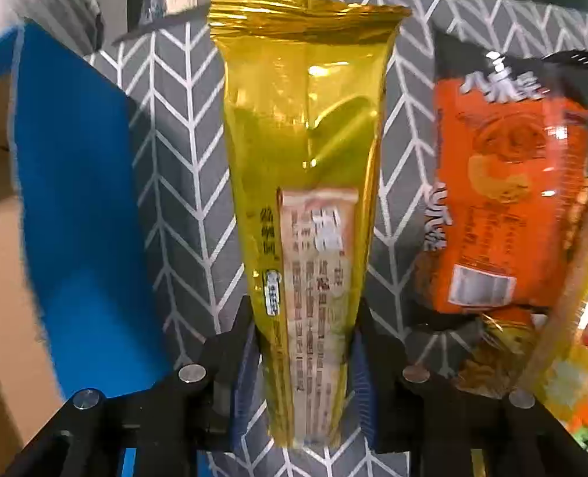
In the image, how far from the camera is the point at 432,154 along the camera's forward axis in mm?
207

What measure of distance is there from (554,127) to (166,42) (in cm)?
24.7

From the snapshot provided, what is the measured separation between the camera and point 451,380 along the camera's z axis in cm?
20.4

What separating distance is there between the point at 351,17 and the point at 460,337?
0.672 feet

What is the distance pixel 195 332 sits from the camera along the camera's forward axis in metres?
0.214

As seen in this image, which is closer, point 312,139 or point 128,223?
point 312,139

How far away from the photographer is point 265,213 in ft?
0.258

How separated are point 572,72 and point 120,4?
133.1 cm

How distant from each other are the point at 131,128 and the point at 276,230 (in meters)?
0.186

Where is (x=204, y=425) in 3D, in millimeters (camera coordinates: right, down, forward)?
(-20, 42, 70)

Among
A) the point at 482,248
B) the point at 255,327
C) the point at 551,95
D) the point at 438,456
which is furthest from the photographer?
the point at 482,248

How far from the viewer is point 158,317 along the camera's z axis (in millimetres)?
211

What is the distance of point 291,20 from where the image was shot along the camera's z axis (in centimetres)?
6.2

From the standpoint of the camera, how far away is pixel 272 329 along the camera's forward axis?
0.328 feet

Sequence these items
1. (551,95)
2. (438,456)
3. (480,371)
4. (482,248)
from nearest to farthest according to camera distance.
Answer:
(438,456) < (551,95) < (482,248) < (480,371)

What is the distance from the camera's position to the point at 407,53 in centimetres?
20.7

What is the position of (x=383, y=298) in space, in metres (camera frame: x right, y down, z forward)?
(0.054, 0.037, 0.209)

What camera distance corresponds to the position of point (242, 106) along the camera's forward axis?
0.227ft

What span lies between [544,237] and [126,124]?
0.253m

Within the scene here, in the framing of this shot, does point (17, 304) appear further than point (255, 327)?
Yes

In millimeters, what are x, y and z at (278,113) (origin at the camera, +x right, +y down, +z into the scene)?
(-3, -25, 68)

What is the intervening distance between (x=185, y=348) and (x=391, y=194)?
0.161 meters
